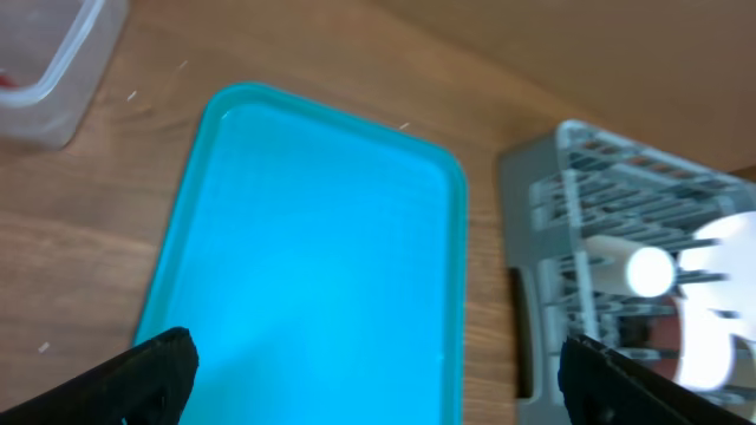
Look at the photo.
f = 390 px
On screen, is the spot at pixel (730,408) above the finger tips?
No.
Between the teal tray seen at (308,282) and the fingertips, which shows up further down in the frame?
The fingertips.
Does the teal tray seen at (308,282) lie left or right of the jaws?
Left.
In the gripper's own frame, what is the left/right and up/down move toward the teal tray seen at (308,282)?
Left by 6.8 cm / down by 15.1 cm.
